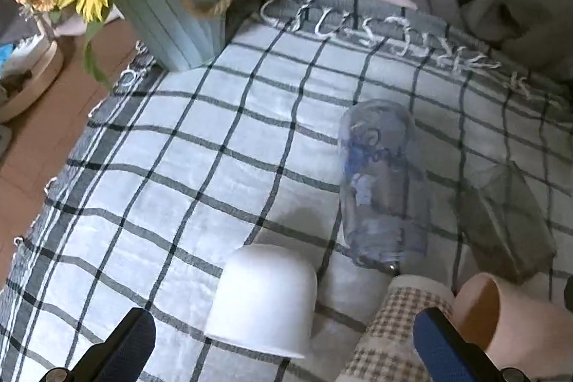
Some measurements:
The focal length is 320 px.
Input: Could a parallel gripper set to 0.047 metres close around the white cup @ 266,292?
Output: No
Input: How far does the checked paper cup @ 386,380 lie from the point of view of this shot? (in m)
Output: About 0.15 metres
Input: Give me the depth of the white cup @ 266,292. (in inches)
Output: About 7 inches
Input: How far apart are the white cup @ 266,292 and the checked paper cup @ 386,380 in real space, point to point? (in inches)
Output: About 3 inches
